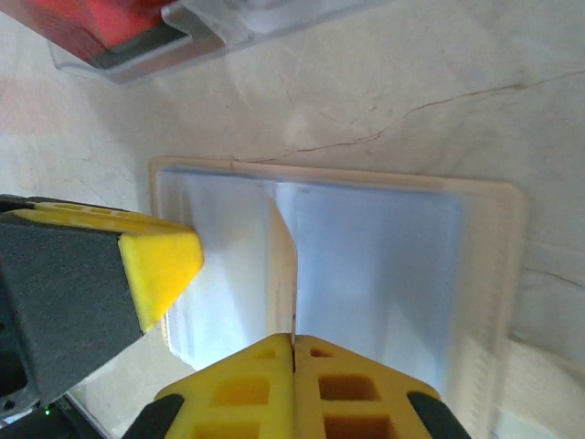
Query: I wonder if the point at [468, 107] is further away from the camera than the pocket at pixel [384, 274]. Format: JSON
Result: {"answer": false}
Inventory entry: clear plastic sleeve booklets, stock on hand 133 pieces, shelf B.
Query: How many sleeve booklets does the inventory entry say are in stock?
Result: The entry lists 133 pieces in stock.
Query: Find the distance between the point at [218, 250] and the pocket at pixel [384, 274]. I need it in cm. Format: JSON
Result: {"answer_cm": 8.0}
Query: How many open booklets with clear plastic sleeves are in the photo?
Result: There is one open booklet with clear plastic sleeves.
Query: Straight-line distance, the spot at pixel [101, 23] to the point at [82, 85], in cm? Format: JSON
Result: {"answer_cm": 9.7}
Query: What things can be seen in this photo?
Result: An open booklet with clear plastic pages, yellow and black gripper parts, a clear plastic container with something red in it, and a marble-patterned surface are in view.
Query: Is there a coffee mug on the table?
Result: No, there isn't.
